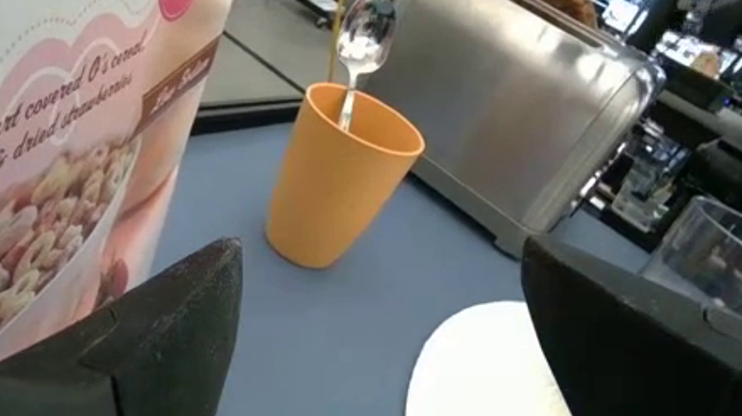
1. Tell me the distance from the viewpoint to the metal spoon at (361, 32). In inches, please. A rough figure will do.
14 inches
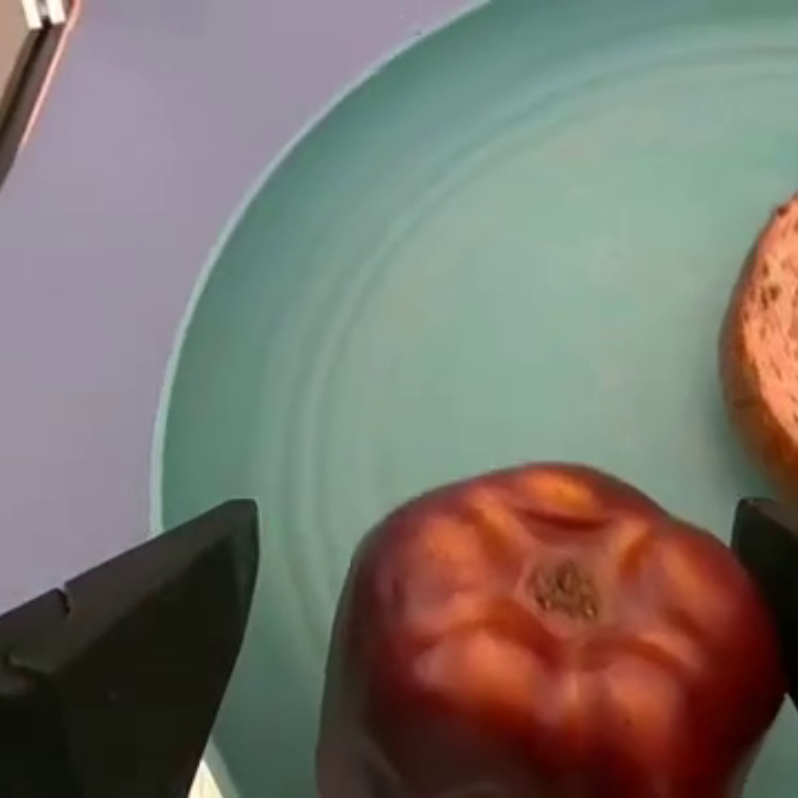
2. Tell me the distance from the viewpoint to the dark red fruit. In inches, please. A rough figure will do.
3 inches
